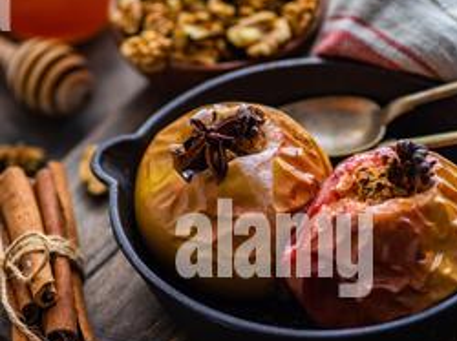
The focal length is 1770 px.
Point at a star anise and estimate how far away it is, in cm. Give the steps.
Location: (218, 141)
Edge pixels: (176, 168), (262, 113)
Size in the image = sqrt((262 - 176)^2 + (168 - 113)^2) = 102 px
Physical size: about 3.9 cm
Distance from the camera = focal length * physical size / size in the image = 1770 * 3.9 / 102 = 67.7 cm
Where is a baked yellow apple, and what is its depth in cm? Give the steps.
Location: (225, 172)
Edge pixels: (147, 243), (302, 128)
Size in the image = sqrt((302 - 147)^2 + (243 - 128)^2) = 193 px
Physical size: about 7.3 cm
Distance from the camera = focal length * physical size / size in the image = 1770 * 7.3 / 193 = 66.9 cm
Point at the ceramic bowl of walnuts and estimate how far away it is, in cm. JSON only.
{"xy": [214, 6], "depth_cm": 79.8}
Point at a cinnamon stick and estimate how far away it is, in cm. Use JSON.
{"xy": [75, 243], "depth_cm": 73.7}
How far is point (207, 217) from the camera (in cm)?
66.4
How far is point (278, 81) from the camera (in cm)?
75.1
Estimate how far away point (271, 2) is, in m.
0.806
